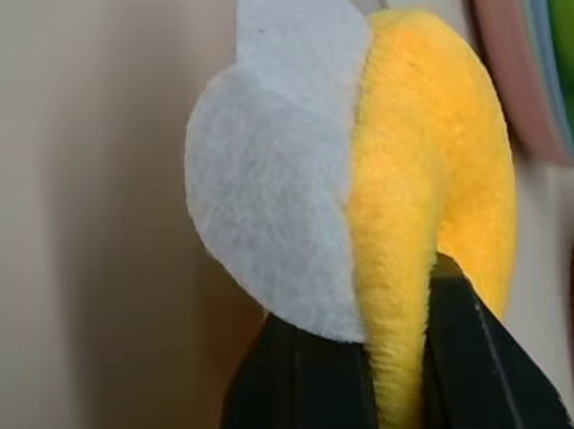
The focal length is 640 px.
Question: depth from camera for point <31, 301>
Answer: 78 millimetres

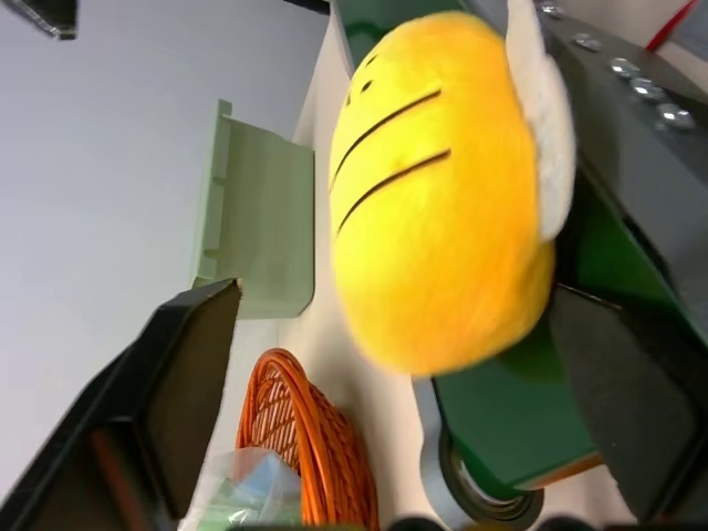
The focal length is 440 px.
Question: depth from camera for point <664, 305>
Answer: 72 millimetres

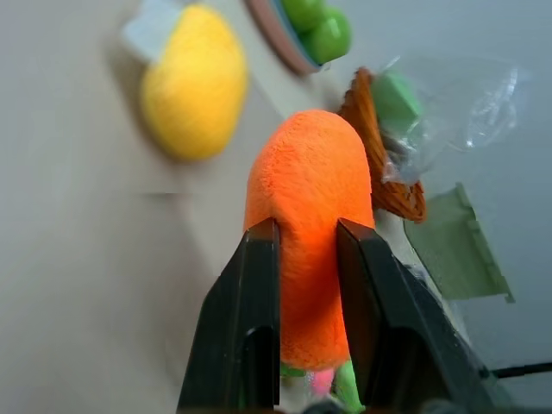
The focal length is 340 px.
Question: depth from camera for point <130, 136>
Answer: 177 millimetres

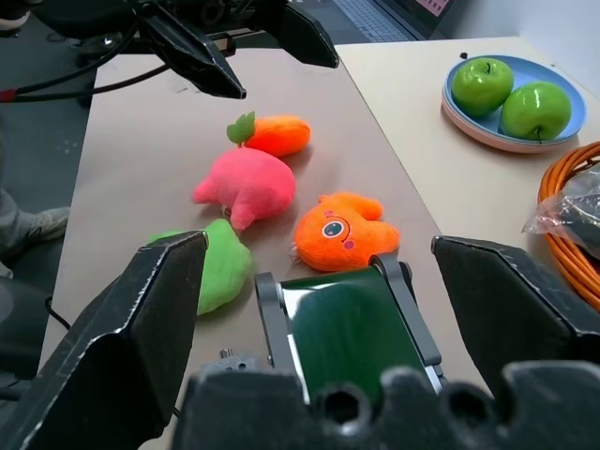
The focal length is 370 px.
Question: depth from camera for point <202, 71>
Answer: 199 millimetres

